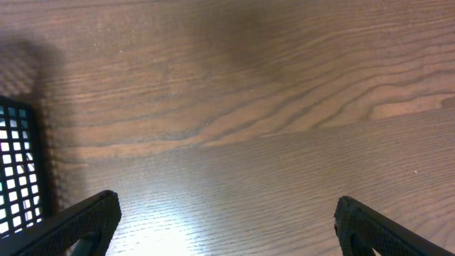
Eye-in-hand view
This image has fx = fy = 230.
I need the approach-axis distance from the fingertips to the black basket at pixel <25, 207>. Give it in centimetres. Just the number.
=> 10.9
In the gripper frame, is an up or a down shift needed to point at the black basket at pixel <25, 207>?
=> down
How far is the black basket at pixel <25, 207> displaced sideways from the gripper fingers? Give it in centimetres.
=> left by 20.9
